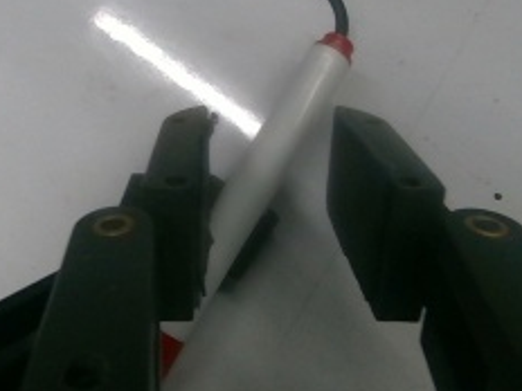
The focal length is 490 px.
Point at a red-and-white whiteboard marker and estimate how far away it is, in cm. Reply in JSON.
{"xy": [253, 185], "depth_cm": 11.1}
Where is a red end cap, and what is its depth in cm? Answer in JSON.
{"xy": [331, 39], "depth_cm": 12.8}
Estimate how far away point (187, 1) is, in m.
0.13
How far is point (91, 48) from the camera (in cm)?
12.8
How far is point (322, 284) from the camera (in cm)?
11.2
